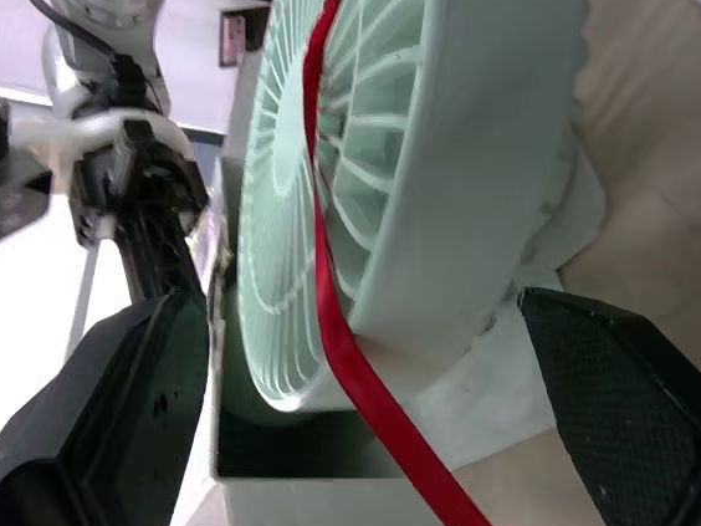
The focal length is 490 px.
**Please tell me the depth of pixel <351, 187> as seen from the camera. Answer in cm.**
8.6 cm

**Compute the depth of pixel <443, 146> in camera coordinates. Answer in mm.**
62 mm

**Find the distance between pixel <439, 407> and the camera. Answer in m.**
0.170 m

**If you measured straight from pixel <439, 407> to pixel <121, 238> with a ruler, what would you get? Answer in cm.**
16.3 cm

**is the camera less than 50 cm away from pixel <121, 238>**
yep

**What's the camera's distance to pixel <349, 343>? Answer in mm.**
74 mm

